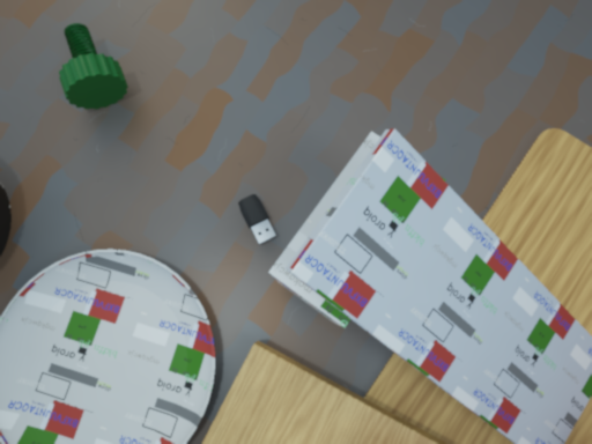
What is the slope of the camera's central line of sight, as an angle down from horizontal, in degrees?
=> 79 degrees
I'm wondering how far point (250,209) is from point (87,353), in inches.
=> 5.2 in
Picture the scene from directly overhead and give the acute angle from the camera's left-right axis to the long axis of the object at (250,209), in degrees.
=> 63 degrees
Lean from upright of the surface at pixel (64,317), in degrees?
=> 90 degrees
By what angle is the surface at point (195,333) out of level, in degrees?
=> 22 degrees
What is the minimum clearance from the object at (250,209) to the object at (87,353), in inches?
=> 1.9 in
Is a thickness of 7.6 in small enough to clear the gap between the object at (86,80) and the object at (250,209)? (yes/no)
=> no
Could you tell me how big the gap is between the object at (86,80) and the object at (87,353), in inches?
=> 3.8 in
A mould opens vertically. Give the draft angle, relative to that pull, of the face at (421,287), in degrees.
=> 60 degrees
